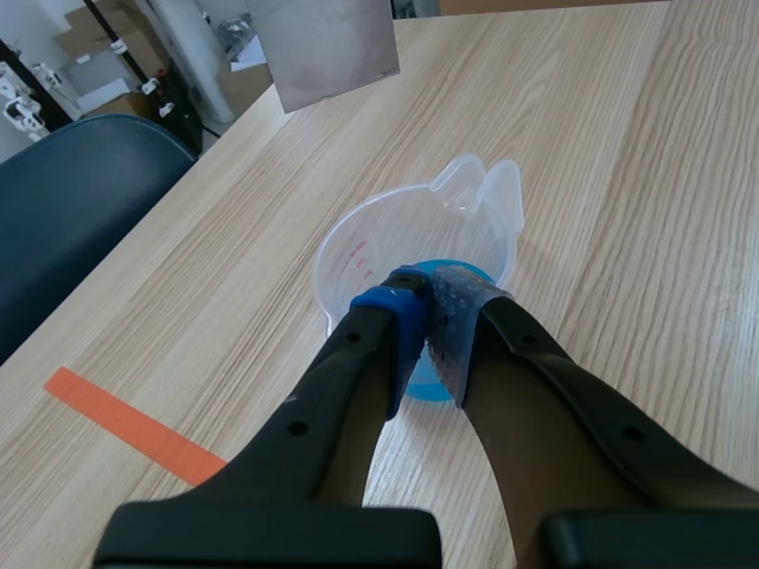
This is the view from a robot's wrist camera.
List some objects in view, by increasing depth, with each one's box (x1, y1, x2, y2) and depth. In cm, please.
1. clear plastic measuring cup: [312, 153, 524, 401]; 23.2 cm
2. orange tape strip: [45, 367, 227, 486]; 28.4 cm
3. dark blue chair: [0, 115, 196, 364]; 46.8 cm
4. cardboard box: [89, 92, 158, 122]; 177.5 cm
5. cardboard box: [76, 78, 134, 114]; 184.5 cm
6. cardboard box: [56, 0, 168, 77]; 188.6 cm
7. cardboard box: [218, 63, 273, 117]; 196.9 cm

